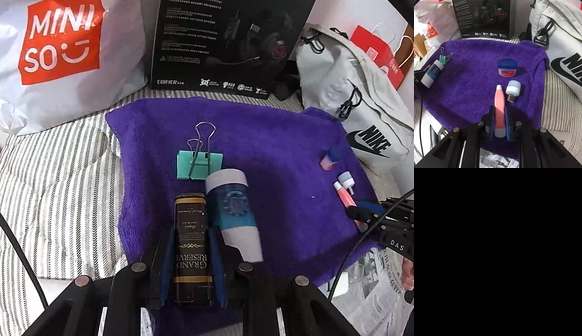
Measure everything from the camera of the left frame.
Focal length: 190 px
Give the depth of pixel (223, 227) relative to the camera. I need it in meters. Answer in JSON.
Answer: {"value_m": 0.122}
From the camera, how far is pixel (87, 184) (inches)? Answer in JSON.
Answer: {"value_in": 6.0}
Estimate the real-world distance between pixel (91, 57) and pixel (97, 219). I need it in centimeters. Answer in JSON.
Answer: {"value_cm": 14.8}
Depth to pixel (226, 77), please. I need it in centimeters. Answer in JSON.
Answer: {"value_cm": 26.8}
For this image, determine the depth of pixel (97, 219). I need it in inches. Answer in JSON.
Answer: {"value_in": 5.4}
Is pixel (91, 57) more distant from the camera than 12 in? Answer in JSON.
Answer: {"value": false}
